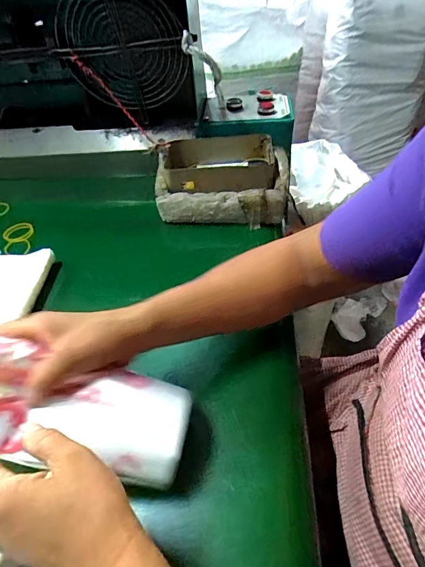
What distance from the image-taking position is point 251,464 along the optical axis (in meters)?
0.343

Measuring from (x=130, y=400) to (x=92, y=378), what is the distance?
0.037m

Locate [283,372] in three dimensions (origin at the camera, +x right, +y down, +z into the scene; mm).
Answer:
(78, 97, 421)

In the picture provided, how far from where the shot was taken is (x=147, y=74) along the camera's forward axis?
1.941 ft

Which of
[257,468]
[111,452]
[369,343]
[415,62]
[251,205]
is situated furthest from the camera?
[415,62]

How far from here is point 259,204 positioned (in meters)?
0.559

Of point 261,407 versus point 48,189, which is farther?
point 48,189

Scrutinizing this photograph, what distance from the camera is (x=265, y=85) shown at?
1.232 meters

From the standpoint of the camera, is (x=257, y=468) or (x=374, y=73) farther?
(x=374, y=73)

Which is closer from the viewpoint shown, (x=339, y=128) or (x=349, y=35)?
(x=349, y=35)

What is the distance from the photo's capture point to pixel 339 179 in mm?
1051

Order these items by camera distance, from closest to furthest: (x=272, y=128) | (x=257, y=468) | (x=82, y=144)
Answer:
1. (x=257, y=468)
2. (x=272, y=128)
3. (x=82, y=144)

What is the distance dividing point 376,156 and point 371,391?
1319 millimetres

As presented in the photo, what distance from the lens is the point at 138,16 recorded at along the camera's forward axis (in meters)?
0.519

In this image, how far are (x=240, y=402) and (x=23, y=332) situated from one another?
21.3cm

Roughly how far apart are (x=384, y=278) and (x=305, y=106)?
4.937 ft

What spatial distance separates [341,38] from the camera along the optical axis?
4.278ft

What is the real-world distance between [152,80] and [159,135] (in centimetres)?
9.1

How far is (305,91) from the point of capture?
1.568 metres

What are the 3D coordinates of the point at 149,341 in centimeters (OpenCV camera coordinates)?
(-5.7, 5.2, 34.8)

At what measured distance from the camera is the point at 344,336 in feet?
3.924

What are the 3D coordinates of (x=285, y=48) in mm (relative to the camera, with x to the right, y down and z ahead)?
(229, -733, 1200)

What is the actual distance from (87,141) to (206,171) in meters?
0.253
